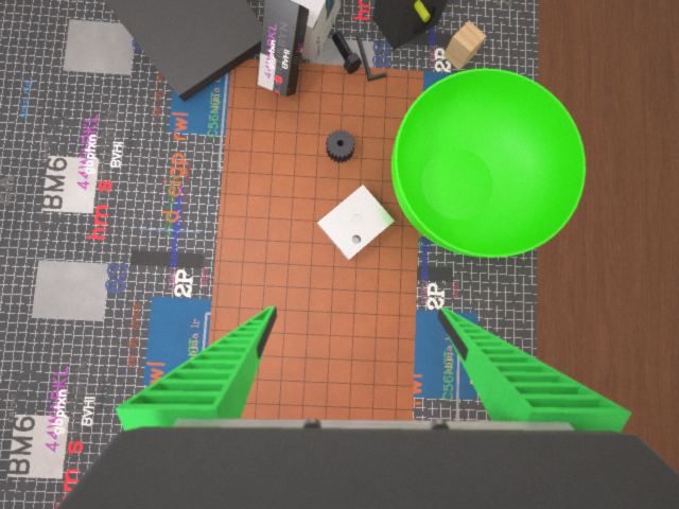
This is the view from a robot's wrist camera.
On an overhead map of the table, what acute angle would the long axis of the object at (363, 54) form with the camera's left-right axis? Approximately 75°
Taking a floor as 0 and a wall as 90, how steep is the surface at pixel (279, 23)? Approximately 43°
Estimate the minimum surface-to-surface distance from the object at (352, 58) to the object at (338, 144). Approximately 9.9 cm
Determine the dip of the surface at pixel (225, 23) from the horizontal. Approximately 18°
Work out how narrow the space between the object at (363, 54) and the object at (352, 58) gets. Approximately 0.7 cm
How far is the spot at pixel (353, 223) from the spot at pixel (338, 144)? Approximately 12.8 cm
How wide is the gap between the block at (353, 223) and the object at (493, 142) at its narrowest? Approximately 1.9 cm
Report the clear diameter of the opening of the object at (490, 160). Approximately 23.3 cm
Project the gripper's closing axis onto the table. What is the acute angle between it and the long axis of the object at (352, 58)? Approximately 60°
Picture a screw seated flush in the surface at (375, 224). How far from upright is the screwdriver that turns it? Approximately 0°
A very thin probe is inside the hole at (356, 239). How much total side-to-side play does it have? Approximately 1.3 cm
